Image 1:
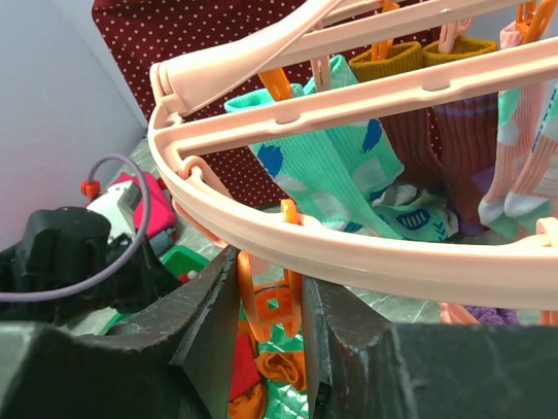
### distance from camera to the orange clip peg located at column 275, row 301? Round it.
15 centimeters

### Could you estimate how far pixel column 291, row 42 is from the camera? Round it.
21 centimeters

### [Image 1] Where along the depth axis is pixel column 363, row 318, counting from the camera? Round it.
8 centimeters

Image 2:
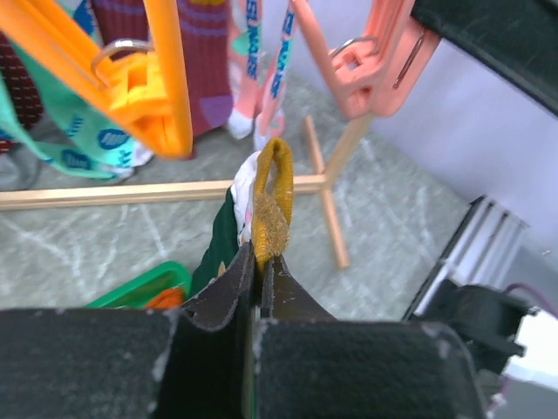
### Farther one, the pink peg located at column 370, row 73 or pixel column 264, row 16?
pixel column 264, row 16

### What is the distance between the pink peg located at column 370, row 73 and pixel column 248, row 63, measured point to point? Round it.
28 centimeters

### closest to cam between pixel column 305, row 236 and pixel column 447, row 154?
pixel column 305, row 236

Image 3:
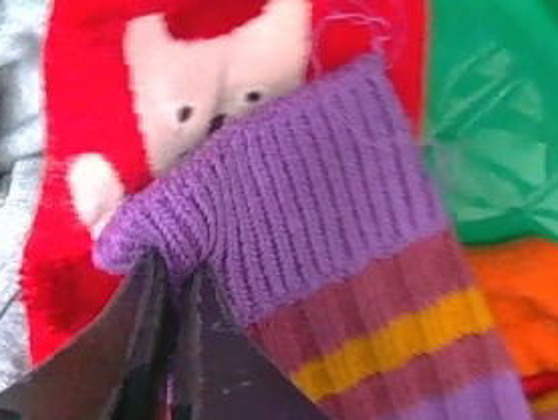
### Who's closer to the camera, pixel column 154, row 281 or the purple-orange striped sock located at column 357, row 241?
pixel column 154, row 281

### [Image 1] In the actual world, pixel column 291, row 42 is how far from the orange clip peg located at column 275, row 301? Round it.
13 centimeters

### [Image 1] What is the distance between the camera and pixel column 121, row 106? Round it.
100 centimeters

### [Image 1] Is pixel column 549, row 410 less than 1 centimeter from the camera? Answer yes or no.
no

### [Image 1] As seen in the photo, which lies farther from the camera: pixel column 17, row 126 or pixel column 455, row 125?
pixel column 17, row 126

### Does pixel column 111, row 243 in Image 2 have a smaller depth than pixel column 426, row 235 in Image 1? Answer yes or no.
yes

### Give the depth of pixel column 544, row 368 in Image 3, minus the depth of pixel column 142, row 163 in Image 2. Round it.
-31 centimeters

